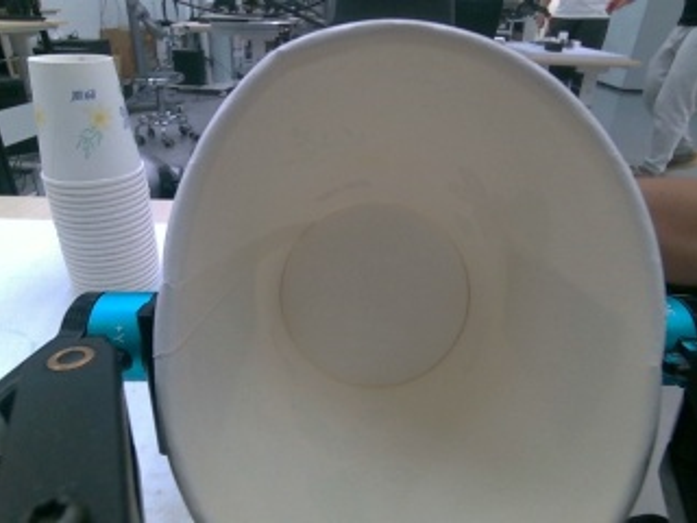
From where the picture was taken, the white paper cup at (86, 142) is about 32.5 cm away.
